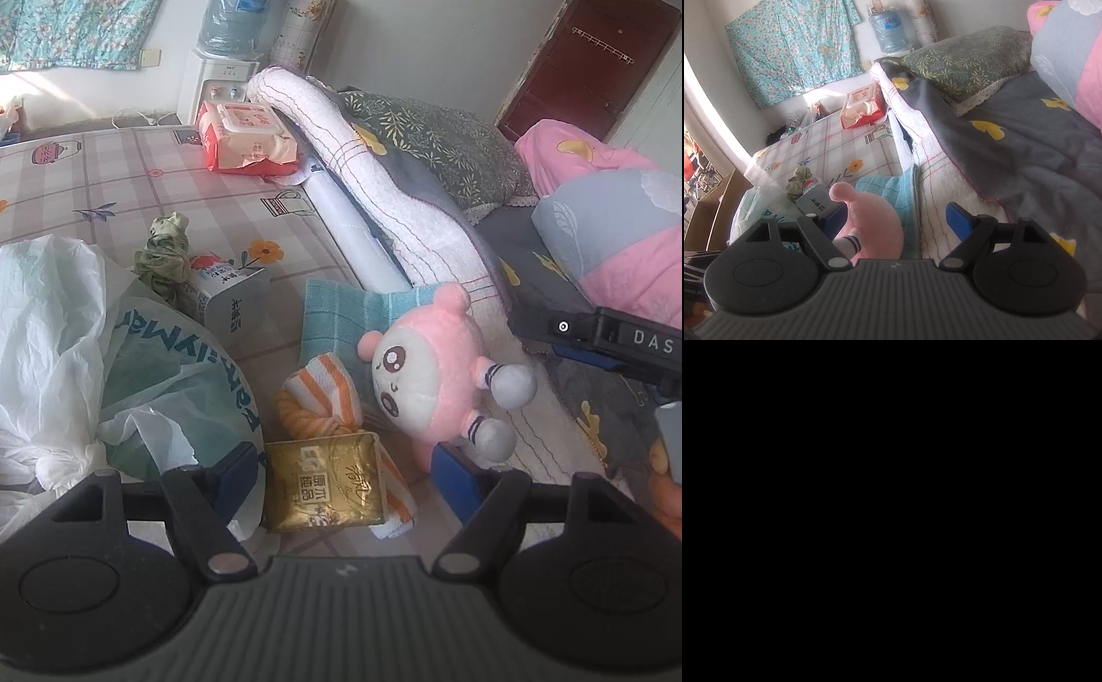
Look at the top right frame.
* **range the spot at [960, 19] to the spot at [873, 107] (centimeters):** 178.1
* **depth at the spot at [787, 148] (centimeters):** 61.7
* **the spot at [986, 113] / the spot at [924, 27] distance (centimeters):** 156.9
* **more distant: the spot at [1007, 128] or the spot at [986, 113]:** spot at [986, 113]
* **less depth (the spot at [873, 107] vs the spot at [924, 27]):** spot at [873, 107]
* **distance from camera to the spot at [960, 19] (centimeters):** 151.7
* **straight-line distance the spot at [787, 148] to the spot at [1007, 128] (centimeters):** 65.6
